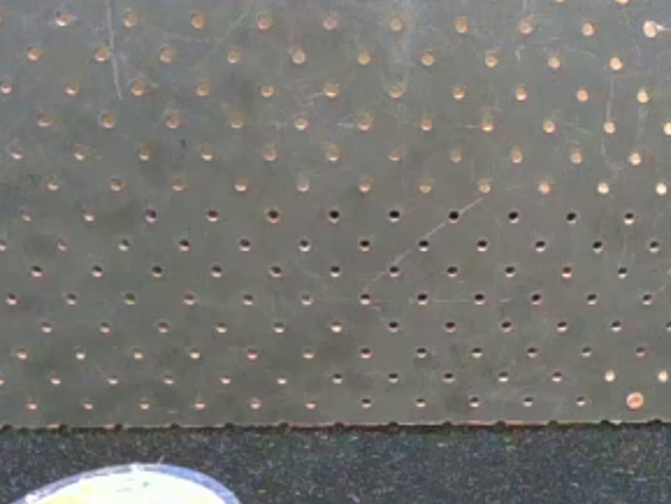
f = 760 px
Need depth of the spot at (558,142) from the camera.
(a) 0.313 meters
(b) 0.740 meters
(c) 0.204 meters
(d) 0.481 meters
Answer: a
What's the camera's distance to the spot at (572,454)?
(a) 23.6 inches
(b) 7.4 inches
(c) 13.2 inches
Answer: c
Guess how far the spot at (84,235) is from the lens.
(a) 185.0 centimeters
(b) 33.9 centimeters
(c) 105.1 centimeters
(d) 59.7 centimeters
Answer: b
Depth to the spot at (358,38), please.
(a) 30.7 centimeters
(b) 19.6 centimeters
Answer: a
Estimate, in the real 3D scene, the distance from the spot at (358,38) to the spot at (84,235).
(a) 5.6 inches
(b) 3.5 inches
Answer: a
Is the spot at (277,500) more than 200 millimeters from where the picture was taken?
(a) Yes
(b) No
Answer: a
